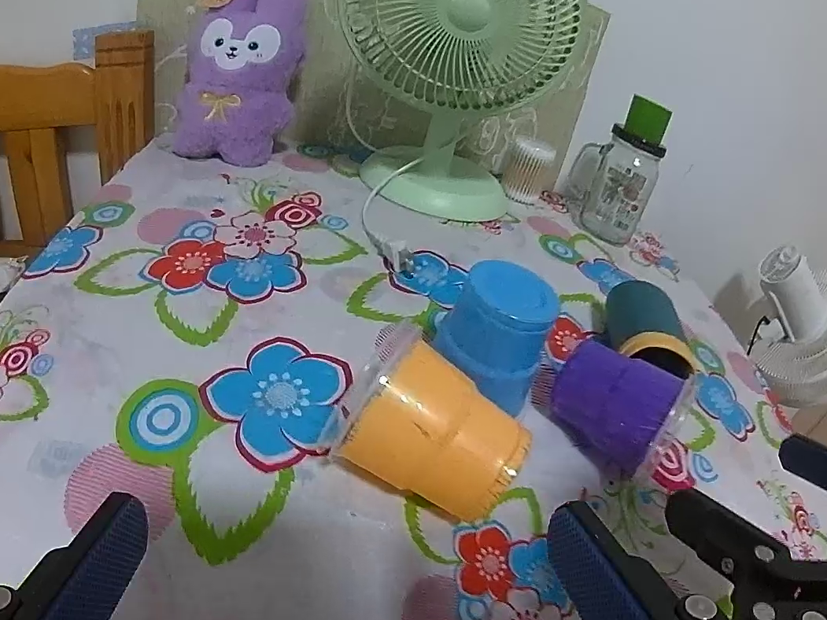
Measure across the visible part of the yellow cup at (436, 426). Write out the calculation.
Actual size: about 5.8 cm
Edge pixels: (389, 484), (473, 382)
Size in the image = sqrt((473 - 389)^2 + (484 - 382)^2) = 132 px
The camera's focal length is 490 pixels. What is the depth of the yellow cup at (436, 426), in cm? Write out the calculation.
Distance = focal length * actual size / size in the image = 490 * 5.8 / 132 = 21.5 cm
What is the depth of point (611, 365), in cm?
25.4
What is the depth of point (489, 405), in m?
0.209
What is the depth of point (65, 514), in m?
0.192
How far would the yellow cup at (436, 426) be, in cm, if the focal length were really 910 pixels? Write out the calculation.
Distance = focal length * actual size / size in the image = 910 * 5.8 / 132 = 40.0 cm
